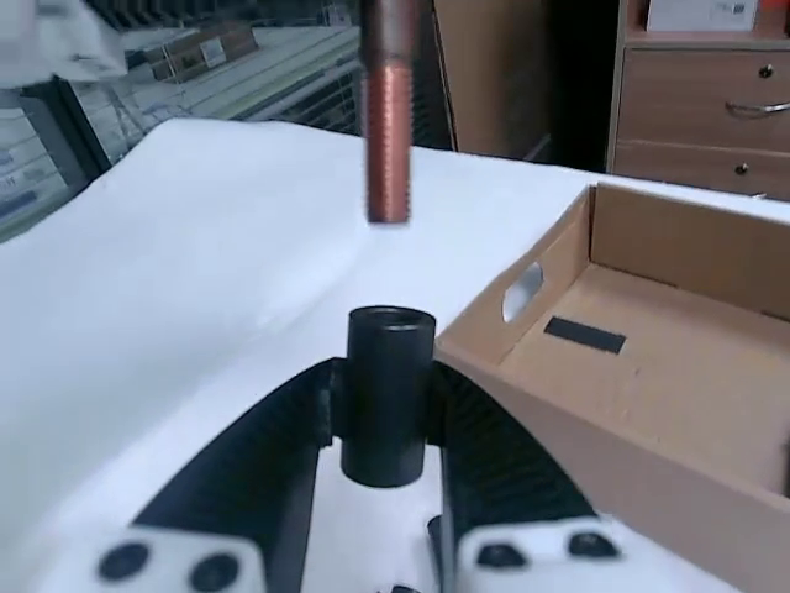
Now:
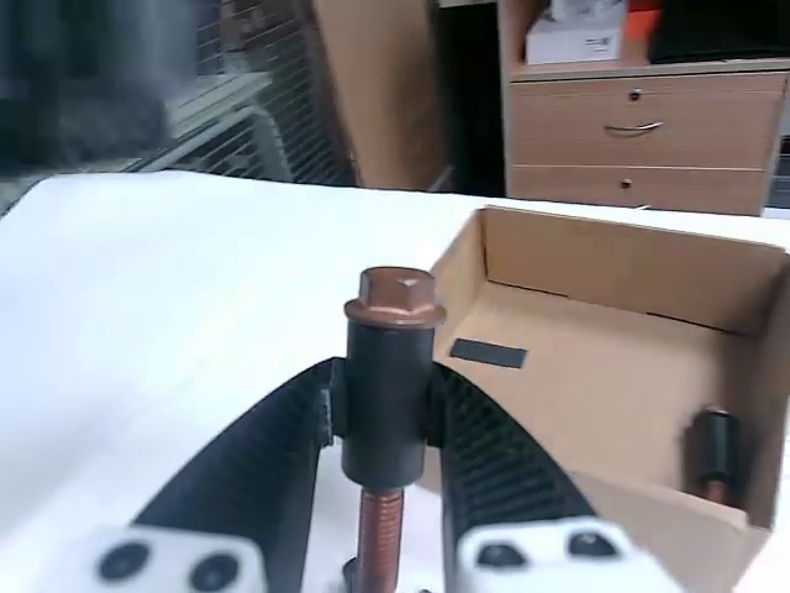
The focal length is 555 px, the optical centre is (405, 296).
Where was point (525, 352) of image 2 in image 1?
[624, 339]
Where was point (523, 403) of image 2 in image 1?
[619, 390]
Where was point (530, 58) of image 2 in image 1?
[651, 24]
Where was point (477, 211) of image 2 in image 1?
[588, 188]
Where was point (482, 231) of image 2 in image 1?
[591, 209]
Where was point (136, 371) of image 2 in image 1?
[243, 313]
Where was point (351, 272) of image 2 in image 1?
[449, 239]
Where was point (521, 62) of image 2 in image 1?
[641, 27]
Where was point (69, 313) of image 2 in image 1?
[184, 252]
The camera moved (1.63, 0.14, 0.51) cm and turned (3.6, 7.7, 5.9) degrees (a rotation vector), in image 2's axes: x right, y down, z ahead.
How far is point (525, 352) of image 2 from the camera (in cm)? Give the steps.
Match in image 1: (624, 339)
Lens distortion: small
With the camera's turn undone = (624, 339) rotated by (-3.6, -7.7, -5.9) degrees = (548, 353)
Parallax in x = 548 - 525 = 23 px
Pixels from centre = 548 - 405 = 143 px
Depth = (focal length * move right - pixels from centre * move ahead) / parallax = (555 * 1.63 - 143 * 0.51) / 23 = (904.65 - 72.93) / 23 = 831.72 / 23 = 36.2 cm
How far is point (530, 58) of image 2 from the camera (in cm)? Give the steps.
Match in image 1: (651, 24)
Lens distortion: small
With the camera's turn undone = (651, 24) rotated by (-3.6, -7.7, -5.9) degrees = (536, 59)
Parallax in x = 536 - 530 = 6 px, too small to triangulate
Estimated depth ≈ 143.8 cm
